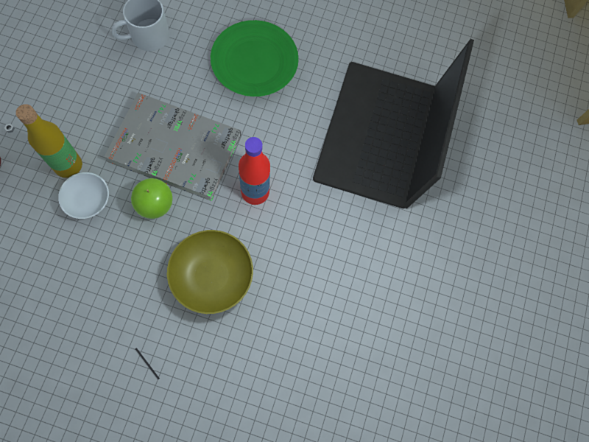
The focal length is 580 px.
### What distance is the point at (x=258, y=113) from the camera at?
127.3 cm

### Is it the bottle at (x=254, y=173) or the mug at (x=144, y=18) that's closer to the camera?
the bottle

### What is the depth value of the bowl at (x=210, y=272)?
115.7 cm

### Given the point at (x=345, y=421) and the plate at (x=254, y=58), return the one closer to the camera.
the point at (x=345, y=421)

### What's the depth to the point at (x=510, y=22)?
138.1 cm

### How far is it from the bowl at (x=210, y=272) over to the mug at (x=144, y=18)?
61.4 cm

